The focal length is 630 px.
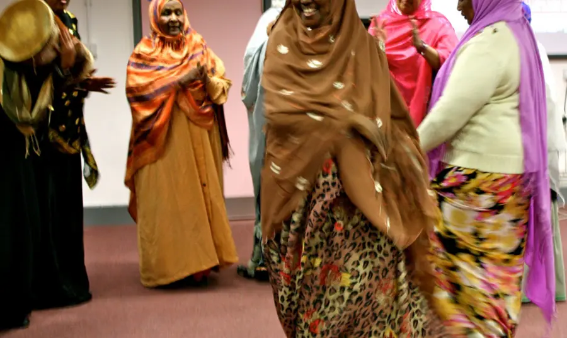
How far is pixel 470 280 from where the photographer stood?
6.57 ft

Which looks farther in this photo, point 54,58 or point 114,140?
point 114,140

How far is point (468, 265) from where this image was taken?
2.01 m

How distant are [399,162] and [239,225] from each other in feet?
11.6

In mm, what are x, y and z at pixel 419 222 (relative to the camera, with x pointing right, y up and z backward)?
(376, -147, -1735)

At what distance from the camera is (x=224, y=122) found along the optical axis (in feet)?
11.4

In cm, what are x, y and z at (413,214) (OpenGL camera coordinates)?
(36, -12, -173)

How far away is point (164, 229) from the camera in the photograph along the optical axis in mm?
3281

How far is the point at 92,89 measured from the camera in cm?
303

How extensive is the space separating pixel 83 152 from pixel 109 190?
2.11m

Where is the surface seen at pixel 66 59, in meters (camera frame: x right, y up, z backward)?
(-0.97, 0.49, -2.80)

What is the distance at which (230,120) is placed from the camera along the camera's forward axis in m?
5.23

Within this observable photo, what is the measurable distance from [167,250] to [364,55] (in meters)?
1.96

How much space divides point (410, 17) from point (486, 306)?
1426 millimetres

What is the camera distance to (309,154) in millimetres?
1632

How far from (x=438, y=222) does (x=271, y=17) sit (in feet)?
5.74

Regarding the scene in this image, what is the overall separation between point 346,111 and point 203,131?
1823 mm

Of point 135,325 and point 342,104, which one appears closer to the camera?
point 342,104

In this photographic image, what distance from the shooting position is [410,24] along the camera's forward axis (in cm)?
285

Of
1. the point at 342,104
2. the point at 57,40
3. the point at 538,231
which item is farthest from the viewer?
the point at 57,40

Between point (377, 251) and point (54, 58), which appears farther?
point (54, 58)

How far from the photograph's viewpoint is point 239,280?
11.6 feet

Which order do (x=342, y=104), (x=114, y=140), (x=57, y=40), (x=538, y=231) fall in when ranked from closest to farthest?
(x=342, y=104) → (x=538, y=231) → (x=57, y=40) → (x=114, y=140)
